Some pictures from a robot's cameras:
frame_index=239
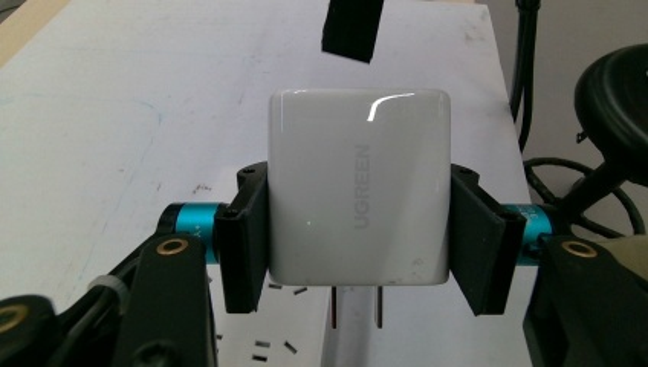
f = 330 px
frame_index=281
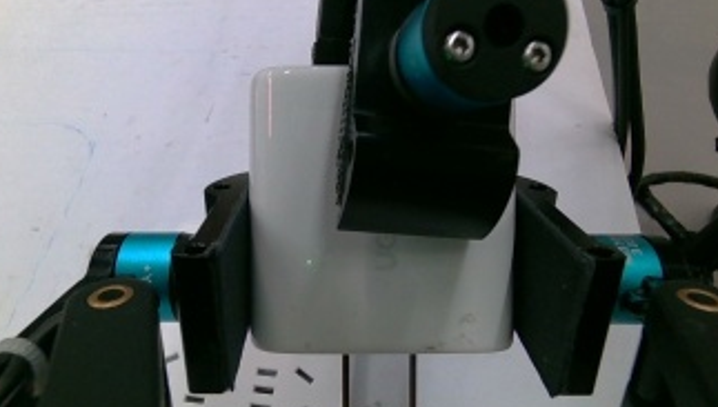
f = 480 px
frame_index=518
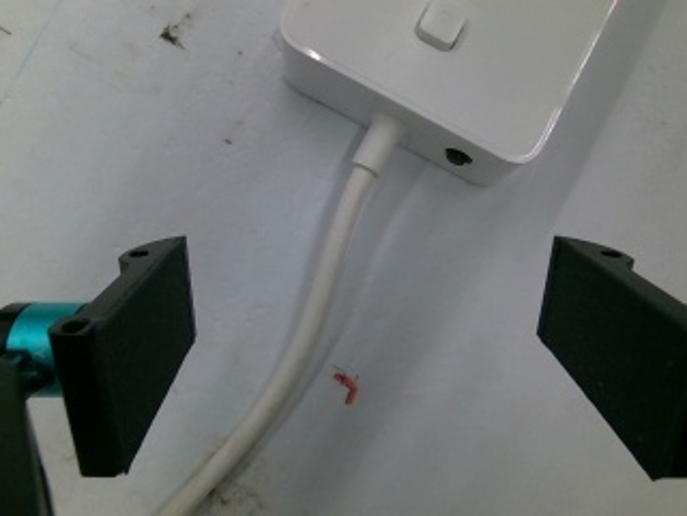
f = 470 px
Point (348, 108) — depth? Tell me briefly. Roughly 15.5 cm.
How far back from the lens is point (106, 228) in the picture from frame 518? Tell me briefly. Around 15.7 cm.
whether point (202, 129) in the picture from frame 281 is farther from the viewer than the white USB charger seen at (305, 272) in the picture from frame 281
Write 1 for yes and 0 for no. 1
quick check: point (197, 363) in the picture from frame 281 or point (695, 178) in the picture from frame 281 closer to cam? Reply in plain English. Point (197, 363) in the picture from frame 281, by the look of it.
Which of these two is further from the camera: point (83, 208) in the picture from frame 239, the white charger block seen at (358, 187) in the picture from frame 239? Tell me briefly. That's point (83, 208) in the picture from frame 239.
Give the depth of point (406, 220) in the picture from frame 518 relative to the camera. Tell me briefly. Around 16.3 cm.
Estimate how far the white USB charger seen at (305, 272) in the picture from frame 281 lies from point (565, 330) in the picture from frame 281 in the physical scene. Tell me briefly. They're about 4.5 cm apart.
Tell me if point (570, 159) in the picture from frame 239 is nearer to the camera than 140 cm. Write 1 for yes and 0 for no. 1
